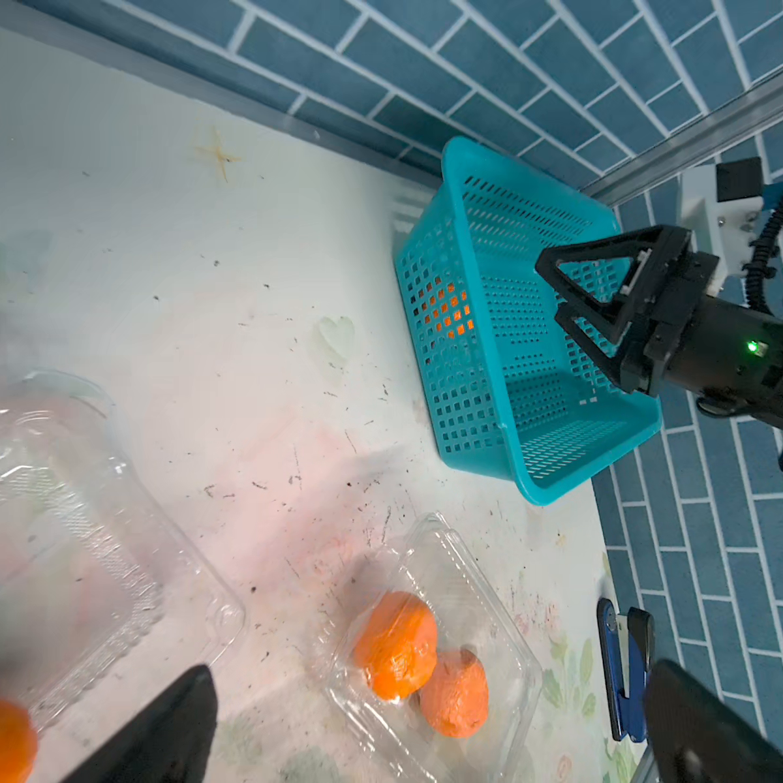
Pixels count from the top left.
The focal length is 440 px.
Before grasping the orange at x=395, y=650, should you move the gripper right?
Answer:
Nope.
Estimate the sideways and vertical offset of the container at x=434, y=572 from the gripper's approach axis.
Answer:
0.3 cm right, 19.4 cm down.
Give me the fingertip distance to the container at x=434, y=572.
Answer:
Roughly 29.4 cm.
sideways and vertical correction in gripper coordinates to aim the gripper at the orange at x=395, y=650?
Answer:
2.3 cm left, 16.6 cm down.
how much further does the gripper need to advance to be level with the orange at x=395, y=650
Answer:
Roughly 12.9 cm.
